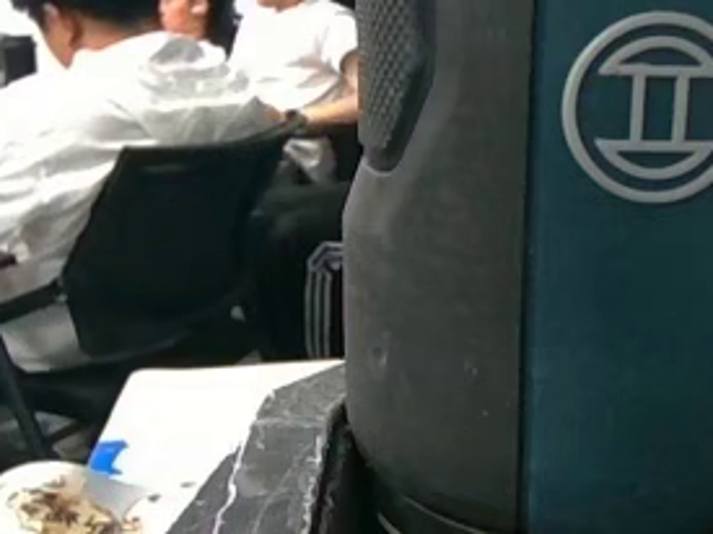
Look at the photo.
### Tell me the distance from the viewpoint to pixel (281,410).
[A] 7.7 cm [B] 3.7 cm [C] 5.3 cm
[A]

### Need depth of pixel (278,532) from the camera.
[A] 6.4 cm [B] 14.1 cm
[A]

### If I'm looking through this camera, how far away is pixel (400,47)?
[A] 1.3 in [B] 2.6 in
[B]

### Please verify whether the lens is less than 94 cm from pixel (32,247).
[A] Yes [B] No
[B]

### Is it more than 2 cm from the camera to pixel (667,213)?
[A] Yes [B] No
[A]

